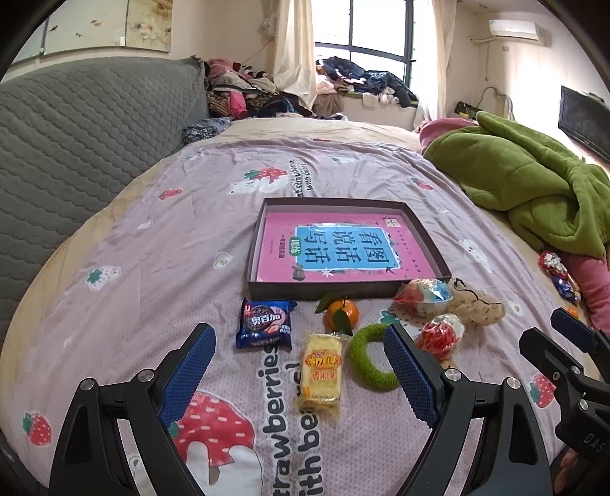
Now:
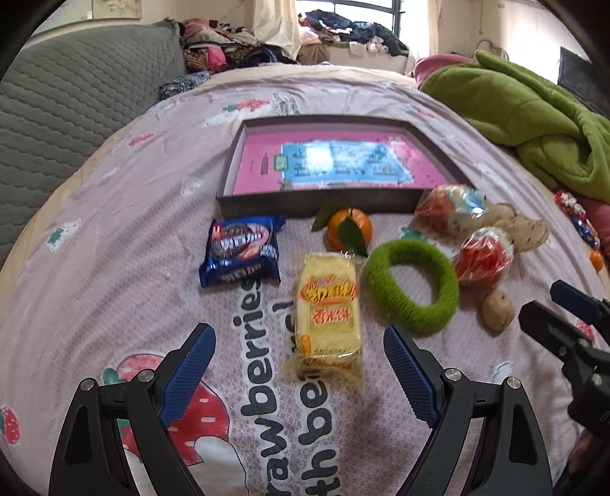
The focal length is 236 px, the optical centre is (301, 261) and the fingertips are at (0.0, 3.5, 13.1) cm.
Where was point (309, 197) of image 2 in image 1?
[315, 286]
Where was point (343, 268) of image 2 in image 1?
[334, 345]
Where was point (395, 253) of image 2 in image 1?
[371, 334]
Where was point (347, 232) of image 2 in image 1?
[339, 319]
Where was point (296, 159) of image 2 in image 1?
[307, 243]
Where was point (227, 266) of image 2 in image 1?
[256, 337]
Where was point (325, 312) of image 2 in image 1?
[320, 373]
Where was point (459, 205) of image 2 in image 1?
[427, 296]
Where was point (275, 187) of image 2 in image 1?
[289, 273]
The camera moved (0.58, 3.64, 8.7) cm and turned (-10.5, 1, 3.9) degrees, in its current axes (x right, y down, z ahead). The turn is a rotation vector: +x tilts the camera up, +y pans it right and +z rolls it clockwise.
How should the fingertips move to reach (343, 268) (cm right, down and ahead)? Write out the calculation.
Match in image 1: (334, 345)
Lens distortion: too large to triangulate
Depth: about 15.7 cm
Right of the camera = (x - centre x) * depth / focal length = (343 - 301) * 15.7 / 236 = 2.8 cm
Down from the camera = (y - centre y) * depth / focal length = (268 - 261) * 15.7 / 236 = 0.5 cm
From the fingertips = (right, down, depth) - fingertips = (2.8, 0.5, 15.7) - (0.0, 3.5, 13.1) = (2.8, -3.0, 2.6) cm
Between the fingers? no
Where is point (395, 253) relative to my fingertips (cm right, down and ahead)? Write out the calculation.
Match in image 1: (371, 334)
Lens distortion: too large to triangulate
Depth: about 17.3 cm
Right of the camera: about 7.3 cm
Down from the camera: about -0.7 cm
From the fingertips = (right, down, depth) - fingertips = (7.3, -0.7, 17.3) - (0.0, 3.5, 13.1) = (7.3, -4.2, 4.2) cm
Between the fingers? no
